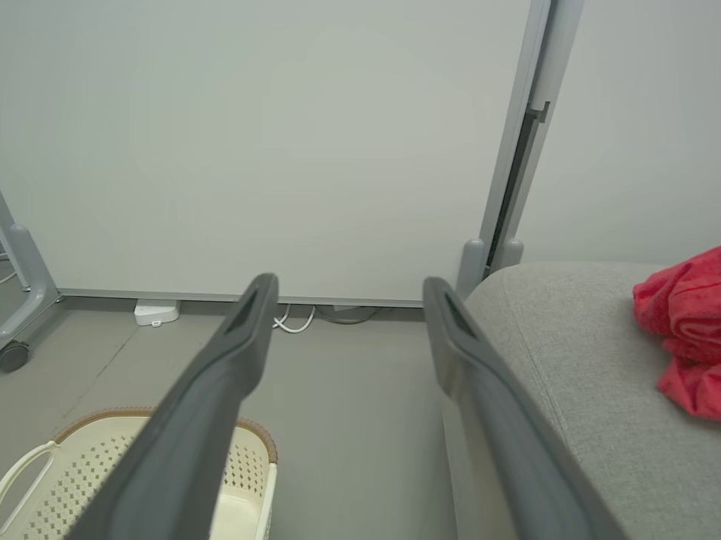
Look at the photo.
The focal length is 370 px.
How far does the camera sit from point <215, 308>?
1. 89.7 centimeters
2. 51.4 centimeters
1. 89.7 centimeters
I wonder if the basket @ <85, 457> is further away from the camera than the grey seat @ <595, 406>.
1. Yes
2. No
1. Yes
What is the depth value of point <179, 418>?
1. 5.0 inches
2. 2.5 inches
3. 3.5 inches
2. 2.5 inches
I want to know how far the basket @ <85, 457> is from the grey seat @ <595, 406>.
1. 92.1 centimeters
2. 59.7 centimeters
2. 59.7 centimeters
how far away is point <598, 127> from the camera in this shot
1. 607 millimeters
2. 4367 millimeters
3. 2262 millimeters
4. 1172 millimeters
1. 607 millimeters
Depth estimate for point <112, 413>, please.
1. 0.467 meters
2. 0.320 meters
1. 0.467 meters
